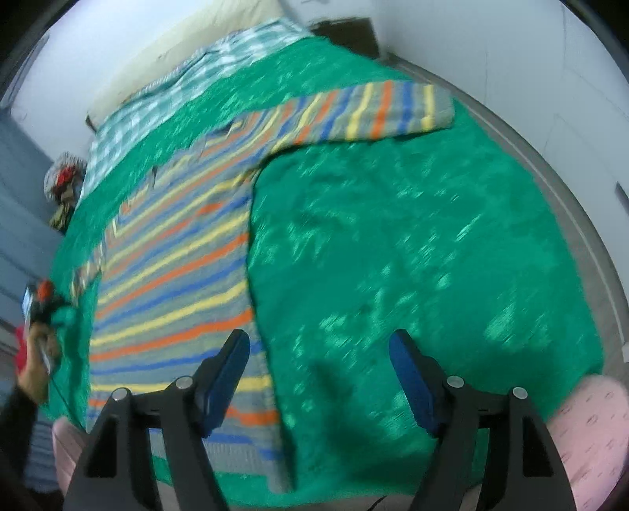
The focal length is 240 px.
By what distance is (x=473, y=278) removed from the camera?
131mm

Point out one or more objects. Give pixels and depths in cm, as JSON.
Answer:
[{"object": "striped knit sweater", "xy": [177, 259], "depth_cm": 26.9}, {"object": "green bedspread", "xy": [393, 243], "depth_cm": 17.6}, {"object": "checked sheet", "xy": [188, 98], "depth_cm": 84.5}]

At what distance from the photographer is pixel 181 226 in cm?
29.7

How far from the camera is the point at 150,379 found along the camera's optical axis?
0.676ft

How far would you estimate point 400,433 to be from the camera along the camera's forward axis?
0.12 meters

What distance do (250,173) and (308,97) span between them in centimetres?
16.4

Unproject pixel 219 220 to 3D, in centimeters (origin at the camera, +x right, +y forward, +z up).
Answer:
(-11.7, 26.8, 5.8)

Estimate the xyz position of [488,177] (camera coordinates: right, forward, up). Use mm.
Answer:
(144, 156, 78)

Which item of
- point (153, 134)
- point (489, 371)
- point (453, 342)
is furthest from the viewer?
point (153, 134)

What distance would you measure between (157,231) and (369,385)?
36.2 cm

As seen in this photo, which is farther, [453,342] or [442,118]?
[442,118]

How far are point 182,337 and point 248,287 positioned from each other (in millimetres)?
94

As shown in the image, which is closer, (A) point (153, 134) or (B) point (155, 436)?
(B) point (155, 436)

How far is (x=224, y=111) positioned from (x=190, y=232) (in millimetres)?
362

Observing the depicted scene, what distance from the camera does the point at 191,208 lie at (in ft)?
1.00

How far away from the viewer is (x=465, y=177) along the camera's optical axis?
169 millimetres

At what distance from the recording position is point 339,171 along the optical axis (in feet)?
0.74

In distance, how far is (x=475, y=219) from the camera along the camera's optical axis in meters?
0.15
